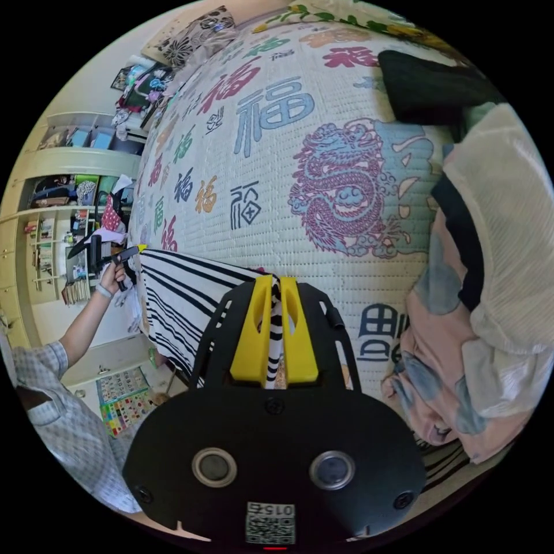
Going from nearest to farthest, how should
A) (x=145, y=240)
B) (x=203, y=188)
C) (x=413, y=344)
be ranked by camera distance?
1. (x=413, y=344)
2. (x=203, y=188)
3. (x=145, y=240)

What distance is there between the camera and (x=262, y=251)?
0.595 ft

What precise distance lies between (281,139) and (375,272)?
7.15 inches

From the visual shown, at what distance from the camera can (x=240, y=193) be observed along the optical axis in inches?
7.42

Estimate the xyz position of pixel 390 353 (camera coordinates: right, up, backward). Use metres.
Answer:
(0.109, -0.070, -0.127)

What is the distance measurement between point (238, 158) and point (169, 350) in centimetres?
48.6

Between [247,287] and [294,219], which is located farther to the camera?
[294,219]

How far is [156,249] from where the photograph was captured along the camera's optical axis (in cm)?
35.7

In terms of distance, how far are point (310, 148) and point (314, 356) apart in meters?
0.190

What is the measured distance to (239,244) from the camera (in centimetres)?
19.8

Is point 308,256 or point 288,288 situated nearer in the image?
point 288,288

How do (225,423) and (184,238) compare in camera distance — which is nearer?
(225,423)

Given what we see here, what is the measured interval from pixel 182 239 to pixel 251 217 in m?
0.176

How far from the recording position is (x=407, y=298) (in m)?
0.114

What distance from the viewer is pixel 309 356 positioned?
0.214 ft

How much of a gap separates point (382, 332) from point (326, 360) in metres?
0.102

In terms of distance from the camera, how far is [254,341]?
2.83 inches

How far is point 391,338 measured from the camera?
0.125 meters

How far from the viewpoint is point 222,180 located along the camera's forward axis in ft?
0.665

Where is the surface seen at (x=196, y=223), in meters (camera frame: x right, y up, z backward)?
(-0.139, 0.099, -0.243)

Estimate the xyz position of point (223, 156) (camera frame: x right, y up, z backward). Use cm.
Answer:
(-8.7, 19.4, -19.8)

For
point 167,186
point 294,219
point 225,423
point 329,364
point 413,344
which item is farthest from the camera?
point 167,186

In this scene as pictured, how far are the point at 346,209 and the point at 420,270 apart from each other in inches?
3.40
